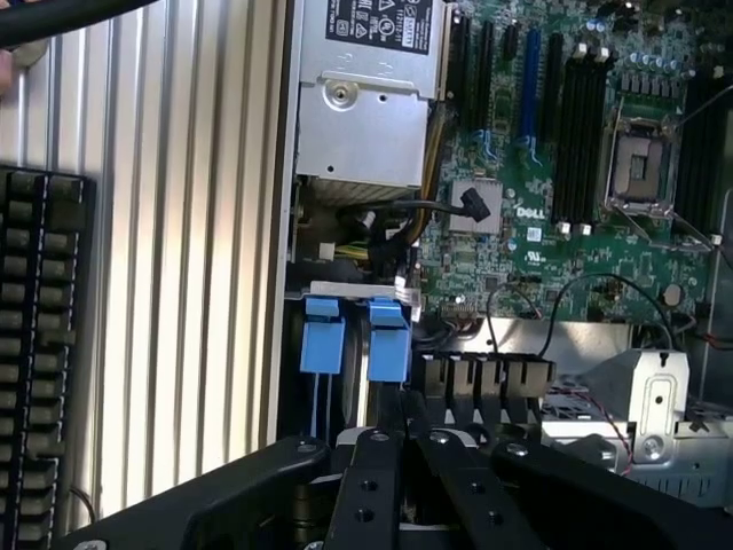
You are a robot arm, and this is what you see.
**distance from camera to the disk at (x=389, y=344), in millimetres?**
239 mm, roughly.

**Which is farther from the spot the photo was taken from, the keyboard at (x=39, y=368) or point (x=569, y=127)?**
Point (x=569, y=127) is the more distant one.

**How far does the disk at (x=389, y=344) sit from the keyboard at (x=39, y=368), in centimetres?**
About 26.6 cm.

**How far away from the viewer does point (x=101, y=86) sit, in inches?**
13.7 in.

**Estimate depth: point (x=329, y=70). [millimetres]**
Somewhere near 211 mm.

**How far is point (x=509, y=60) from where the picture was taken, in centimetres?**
37.9 cm, roughly.

